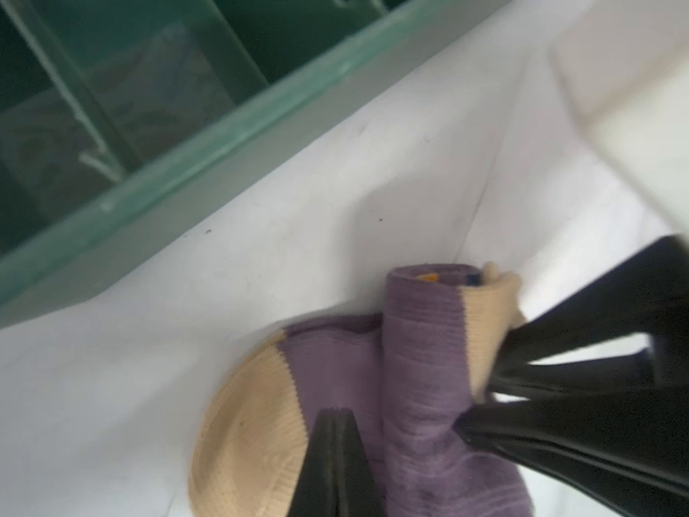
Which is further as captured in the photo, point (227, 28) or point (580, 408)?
point (227, 28)

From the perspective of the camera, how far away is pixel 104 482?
0.374ft

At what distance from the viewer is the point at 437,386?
0.108 metres

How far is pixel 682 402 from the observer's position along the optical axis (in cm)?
7.5

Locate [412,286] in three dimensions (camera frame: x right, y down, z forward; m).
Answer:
(0.022, 0.008, 0.111)

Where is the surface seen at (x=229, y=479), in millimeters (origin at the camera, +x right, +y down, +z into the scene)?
(-39, 70, 116)

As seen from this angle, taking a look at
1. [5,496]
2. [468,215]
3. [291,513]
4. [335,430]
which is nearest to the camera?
[291,513]

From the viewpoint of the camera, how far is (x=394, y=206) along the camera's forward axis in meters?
0.147

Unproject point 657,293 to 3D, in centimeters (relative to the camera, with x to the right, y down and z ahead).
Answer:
(8.1, 0.8, 9.0)

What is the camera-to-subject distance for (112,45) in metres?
0.117

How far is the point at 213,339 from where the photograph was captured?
4.92 inches

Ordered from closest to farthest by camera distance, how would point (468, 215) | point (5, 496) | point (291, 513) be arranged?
point (291, 513) < point (5, 496) < point (468, 215)

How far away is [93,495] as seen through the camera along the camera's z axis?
11.3 centimetres

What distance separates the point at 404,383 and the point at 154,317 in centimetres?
9.0

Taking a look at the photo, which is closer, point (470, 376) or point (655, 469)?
point (655, 469)

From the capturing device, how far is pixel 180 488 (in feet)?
0.397

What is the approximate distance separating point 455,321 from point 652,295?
50mm

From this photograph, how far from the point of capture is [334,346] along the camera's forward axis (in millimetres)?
128

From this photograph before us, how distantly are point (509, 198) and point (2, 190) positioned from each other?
0.204 m

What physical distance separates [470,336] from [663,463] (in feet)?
0.151

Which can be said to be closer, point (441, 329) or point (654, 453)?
point (654, 453)

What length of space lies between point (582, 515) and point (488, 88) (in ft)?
0.660

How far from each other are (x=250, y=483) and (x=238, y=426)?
0.060 feet
